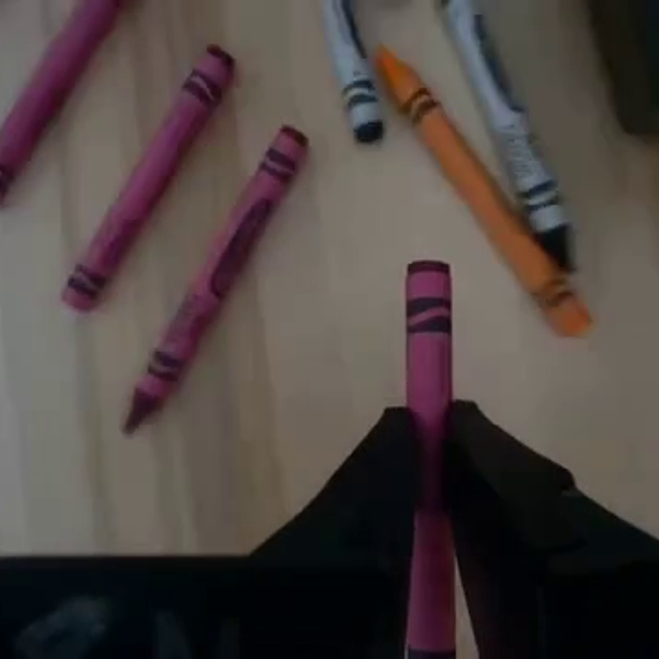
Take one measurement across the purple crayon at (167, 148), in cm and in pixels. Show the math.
Physical size ≈ 8.0 cm
Endpoints: (73, 307), (225, 54)
Size in the image = √((225 - 73)² + (307 - 54)²) = 295 px
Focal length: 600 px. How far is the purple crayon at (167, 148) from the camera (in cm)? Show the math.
Depth = focal length × physical size / size in the image = 600 × 8.0 / 295 = 16.3 cm
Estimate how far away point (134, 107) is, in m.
0.165
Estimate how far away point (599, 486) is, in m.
0.155
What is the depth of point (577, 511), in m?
0.067
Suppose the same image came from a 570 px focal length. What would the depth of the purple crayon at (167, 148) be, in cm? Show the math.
Depth = focal length × physical size / size in the image = 570 × 8.0 / 295 = 15.5 cm
